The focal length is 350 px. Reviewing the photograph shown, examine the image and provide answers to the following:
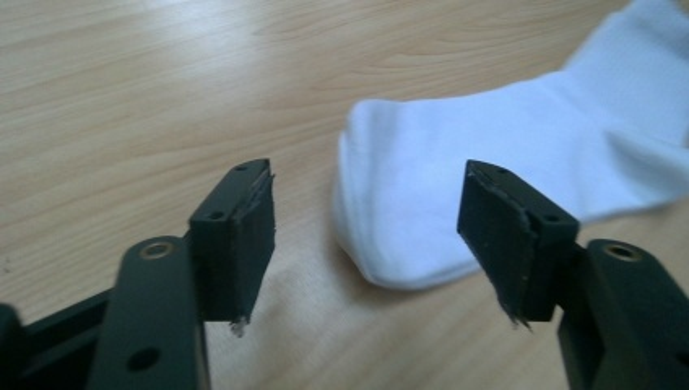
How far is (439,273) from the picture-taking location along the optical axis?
14.4 cm

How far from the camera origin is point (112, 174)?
0.155 meters

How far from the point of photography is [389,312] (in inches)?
5.42

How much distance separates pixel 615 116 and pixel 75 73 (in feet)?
0.949

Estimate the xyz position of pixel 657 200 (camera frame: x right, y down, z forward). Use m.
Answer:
(0.153, 0.003, 0.171)

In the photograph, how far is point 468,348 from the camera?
0.134 metres

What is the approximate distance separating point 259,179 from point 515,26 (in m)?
0.232

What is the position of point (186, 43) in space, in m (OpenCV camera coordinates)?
(-0.091, -0.087, 0.201)

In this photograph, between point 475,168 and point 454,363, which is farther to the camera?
point 454,363

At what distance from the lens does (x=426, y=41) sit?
0.727 feet

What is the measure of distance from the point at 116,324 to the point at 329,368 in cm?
8.8

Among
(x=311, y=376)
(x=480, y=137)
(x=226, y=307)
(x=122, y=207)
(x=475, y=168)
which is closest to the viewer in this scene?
(x=226, y=307)

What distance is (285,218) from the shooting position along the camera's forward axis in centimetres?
15.3

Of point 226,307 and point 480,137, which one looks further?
point 480,137

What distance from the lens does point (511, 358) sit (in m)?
0.134

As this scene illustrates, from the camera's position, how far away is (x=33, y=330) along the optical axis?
62 mm

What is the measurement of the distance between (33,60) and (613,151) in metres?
0.303

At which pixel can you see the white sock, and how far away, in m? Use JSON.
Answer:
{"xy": [426, 177], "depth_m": 0.163}
